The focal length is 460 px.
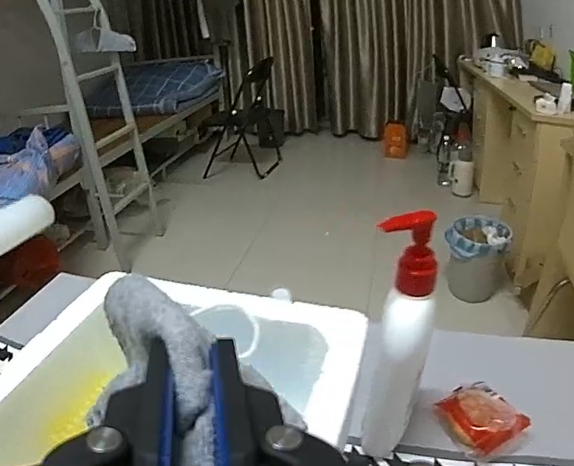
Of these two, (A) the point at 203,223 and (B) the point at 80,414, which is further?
(A) the point at 203,223

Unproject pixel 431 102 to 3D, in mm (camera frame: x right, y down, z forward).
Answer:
(1076, -922, 3086)

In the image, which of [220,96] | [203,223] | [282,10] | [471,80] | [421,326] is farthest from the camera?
[220,96]

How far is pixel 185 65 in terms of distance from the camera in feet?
11.27

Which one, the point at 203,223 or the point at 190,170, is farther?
the point at 190,170

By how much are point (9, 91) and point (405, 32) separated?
297.3cm

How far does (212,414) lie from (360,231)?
2233 millimetres

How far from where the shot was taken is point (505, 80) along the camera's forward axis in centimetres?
215.4

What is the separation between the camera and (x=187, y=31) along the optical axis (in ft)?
11.87

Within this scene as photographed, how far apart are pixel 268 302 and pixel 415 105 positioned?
3380mm

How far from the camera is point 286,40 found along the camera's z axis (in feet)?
11.53

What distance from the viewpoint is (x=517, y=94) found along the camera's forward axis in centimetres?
181.5

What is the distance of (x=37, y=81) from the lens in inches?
106.24

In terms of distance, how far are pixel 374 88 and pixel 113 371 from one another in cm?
353.9

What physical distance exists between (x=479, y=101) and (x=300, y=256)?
1.51 meters

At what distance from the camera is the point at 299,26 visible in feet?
11.29

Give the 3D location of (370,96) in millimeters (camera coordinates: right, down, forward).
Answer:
(697, -1083, 3500)

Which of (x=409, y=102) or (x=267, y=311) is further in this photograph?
(x=409, y=102)

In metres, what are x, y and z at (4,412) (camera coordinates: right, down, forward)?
(-0.138, 0.093, 0.183)

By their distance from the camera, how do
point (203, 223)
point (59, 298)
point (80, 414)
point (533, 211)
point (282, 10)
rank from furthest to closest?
point (282, 10)
point (203, 223)
point (533, 211)
point (59, 298)
point (80, 414)

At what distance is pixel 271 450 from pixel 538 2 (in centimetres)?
344.8

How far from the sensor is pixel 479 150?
2.53 m

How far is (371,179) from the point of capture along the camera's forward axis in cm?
290.1
